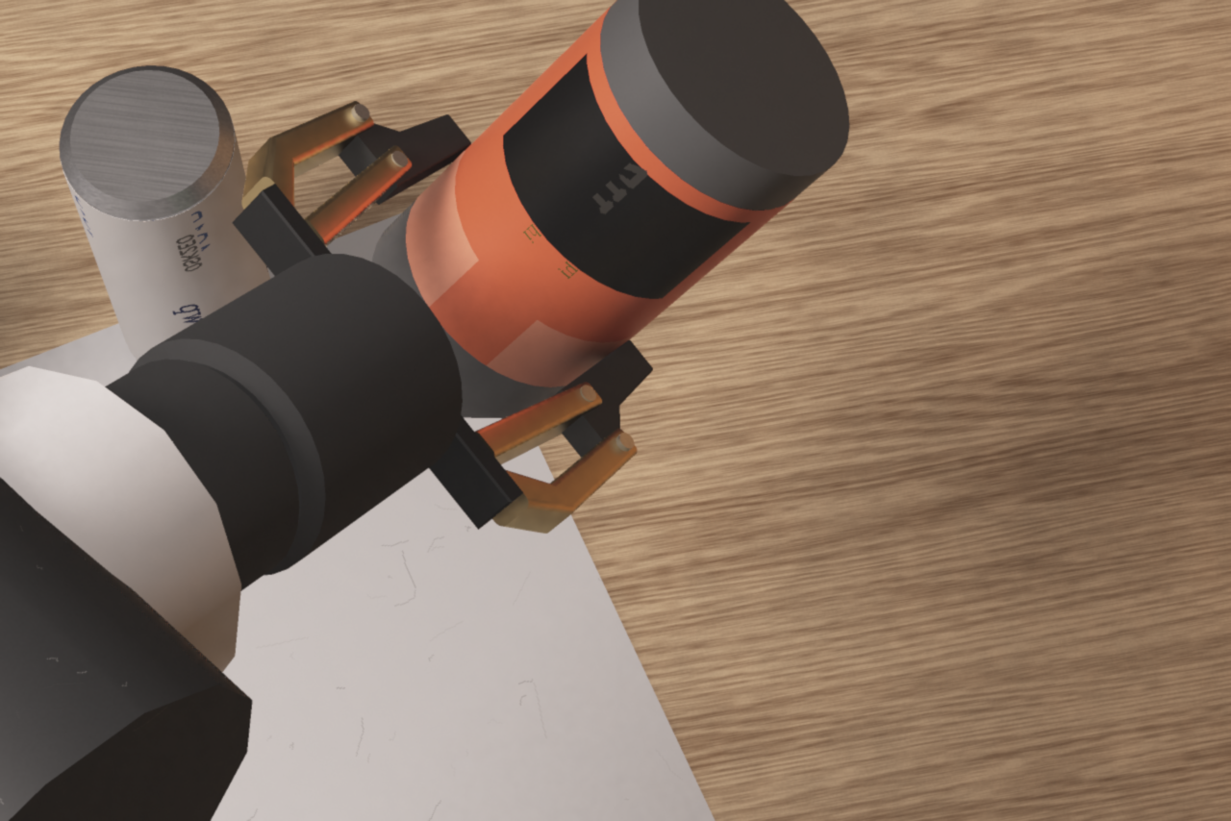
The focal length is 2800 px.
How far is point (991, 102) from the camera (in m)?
1.01
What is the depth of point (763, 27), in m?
0.68
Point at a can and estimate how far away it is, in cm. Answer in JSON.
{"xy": [160, 199], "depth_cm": 83.8}
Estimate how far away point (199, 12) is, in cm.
101.8
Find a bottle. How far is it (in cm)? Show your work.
Pixel: (615, 187)
Endpoints: (524, 92), (691, 286)
Size in pixels = sqrt((691 - 524)^2 + (286 - 92)^2) = 256 px
True size: about 6.3 cm
Depth = focal length * true size / size in pixels = 2800 * 6.3 / 256 = 68.9 cm
